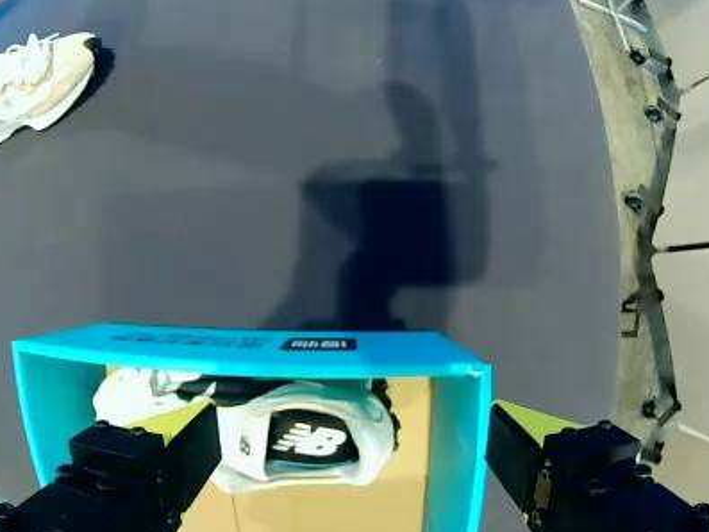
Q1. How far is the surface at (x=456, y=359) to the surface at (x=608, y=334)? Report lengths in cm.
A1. 26.9

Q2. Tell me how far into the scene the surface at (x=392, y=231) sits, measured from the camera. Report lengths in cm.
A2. 36.3

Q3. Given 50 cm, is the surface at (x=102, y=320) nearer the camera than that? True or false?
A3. true

